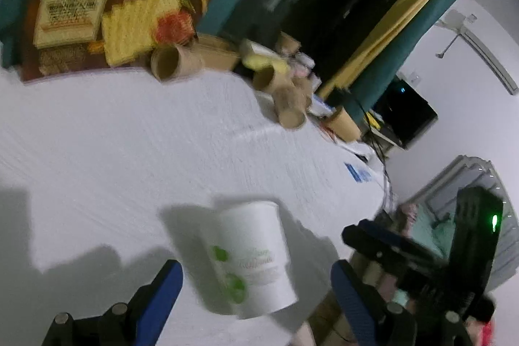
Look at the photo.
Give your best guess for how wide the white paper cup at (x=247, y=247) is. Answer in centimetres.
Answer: Probably around 5.9 cm.
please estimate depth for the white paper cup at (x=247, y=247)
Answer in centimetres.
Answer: It's roughly 15.9 cm from the lens.
